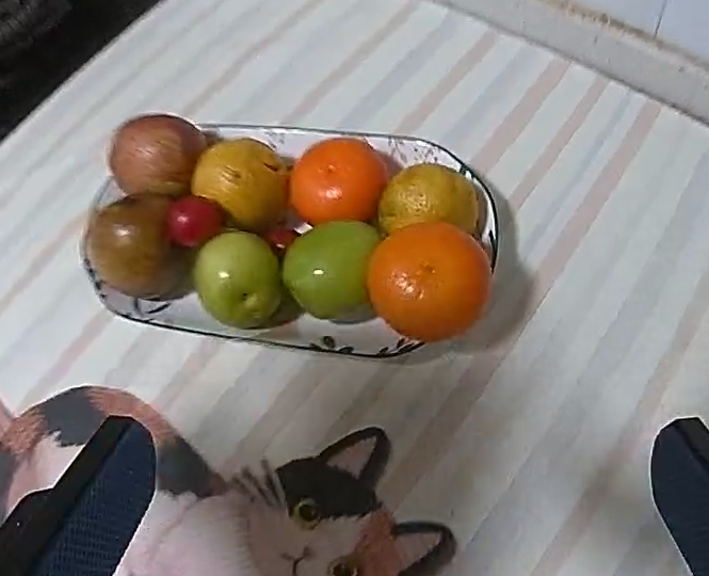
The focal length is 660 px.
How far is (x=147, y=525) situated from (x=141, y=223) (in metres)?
0.179

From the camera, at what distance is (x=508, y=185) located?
0.436 meters

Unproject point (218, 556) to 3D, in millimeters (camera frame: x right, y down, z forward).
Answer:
(-79, 152, 347)

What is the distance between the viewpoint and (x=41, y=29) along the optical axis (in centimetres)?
57.8

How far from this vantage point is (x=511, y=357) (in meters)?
0.381

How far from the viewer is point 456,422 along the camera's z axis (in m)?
0.367

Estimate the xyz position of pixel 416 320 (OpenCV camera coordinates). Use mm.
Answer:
(31, 16, 330)

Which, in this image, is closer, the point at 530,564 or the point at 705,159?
the point at 530,564

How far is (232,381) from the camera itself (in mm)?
396

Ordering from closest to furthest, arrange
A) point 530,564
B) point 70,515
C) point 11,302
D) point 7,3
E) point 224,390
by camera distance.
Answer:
point 70,515 → point 530,564 → point 224,390 → point 11,302 → point 7,3

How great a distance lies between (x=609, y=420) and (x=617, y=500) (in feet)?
0.156

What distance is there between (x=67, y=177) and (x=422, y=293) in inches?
12.91

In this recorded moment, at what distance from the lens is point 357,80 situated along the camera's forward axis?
498 mm

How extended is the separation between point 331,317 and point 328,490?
98mm

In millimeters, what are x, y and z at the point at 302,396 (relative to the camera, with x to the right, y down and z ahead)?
(-31, 64, 386)

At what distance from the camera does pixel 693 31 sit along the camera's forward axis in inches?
15.62

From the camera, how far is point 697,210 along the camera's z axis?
16.04 inches

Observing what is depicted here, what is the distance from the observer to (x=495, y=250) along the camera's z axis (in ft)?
1.290

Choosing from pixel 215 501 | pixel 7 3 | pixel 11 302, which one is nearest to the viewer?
pixel 215 501

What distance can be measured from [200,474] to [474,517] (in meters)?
0.159

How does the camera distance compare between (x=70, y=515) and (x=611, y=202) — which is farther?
(x=611, y=202)

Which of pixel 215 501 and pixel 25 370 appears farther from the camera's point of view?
pixel 25 370

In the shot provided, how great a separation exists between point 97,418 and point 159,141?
0.594 ft
